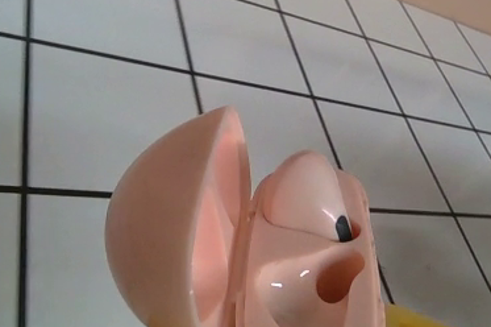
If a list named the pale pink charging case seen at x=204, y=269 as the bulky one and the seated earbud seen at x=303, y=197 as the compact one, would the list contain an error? no
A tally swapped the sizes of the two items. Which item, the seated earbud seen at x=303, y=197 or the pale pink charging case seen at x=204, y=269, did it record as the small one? the pale pink charging case
